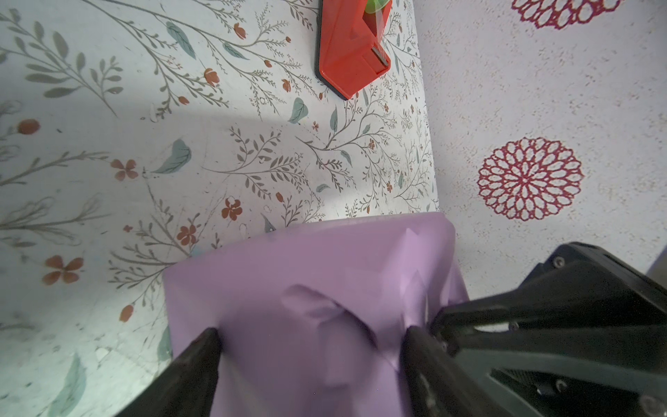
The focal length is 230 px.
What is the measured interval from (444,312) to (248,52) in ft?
0.72

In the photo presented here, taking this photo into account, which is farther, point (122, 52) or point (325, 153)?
point (325, 153)

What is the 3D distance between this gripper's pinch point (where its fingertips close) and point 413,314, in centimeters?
4.1

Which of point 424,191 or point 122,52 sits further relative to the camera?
point 424,191

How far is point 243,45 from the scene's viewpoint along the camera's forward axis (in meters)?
0.19

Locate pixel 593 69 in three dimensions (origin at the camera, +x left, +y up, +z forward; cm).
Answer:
(-49.9, 23.0, 42.2)

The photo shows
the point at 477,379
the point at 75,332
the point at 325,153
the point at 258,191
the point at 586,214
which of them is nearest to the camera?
the point at 477,379

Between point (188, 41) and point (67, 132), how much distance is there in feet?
0.30

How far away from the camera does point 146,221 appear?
0.14m

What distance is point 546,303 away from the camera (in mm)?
96

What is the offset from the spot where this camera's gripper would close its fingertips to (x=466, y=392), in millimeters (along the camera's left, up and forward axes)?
(-39, 5, -35)

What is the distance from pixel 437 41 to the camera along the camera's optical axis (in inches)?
22.64

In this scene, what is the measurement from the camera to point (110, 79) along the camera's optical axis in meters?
0.13

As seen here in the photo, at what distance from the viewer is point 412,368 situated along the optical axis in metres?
0.09

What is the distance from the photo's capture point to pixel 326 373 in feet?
0.25

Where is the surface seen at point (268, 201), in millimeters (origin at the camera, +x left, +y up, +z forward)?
(42, 4, 196)

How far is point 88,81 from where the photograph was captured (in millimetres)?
123

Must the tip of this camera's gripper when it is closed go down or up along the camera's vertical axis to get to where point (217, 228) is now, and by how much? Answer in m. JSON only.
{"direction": "up", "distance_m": 0.035}

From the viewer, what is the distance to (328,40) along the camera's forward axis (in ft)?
0.83

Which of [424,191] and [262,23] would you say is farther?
[424,191]

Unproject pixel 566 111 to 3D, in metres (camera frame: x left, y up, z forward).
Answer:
(-0.478, 0.170, 0.448)

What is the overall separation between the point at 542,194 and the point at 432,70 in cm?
36.2

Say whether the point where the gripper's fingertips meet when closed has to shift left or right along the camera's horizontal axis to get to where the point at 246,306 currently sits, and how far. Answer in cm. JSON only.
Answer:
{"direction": "left", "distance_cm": 2.9}

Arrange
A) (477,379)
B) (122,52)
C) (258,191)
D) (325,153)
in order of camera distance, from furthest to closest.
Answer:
(325,153)
(258,191)
(122,52)
(477,379)

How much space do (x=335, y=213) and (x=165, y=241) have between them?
0.16 meters

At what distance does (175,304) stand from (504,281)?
0.65 meters

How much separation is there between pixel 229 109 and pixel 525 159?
1.935 ft
